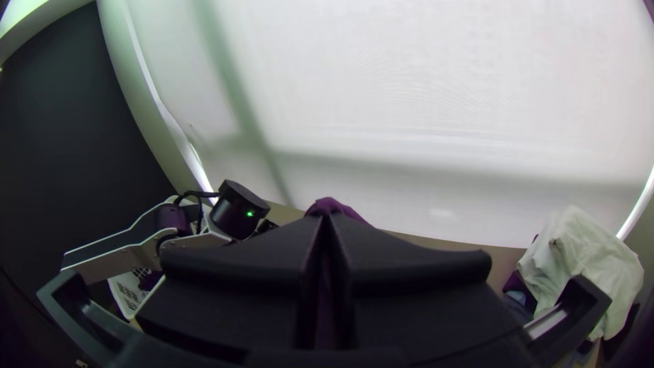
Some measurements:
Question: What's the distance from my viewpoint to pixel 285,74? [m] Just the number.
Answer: 0.529

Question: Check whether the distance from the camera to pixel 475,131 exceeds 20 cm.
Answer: Yes

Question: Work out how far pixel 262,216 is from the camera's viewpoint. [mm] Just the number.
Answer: 273

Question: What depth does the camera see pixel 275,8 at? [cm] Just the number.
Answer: 42.7

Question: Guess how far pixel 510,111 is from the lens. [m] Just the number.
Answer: 0.343

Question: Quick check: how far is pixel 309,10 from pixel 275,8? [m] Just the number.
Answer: 0.086

